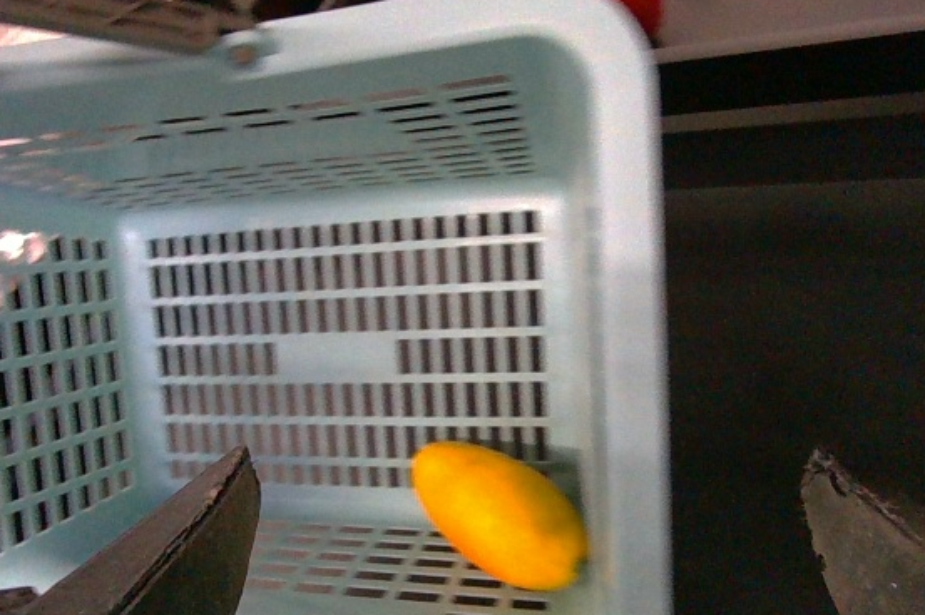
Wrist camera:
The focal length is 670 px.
right of the claw: the basket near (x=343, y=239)? Write 1 for yes and 0 for no.
0
How far is the basket in front of your fingers, counting only the gripper's forward direction (cm)?
29.9
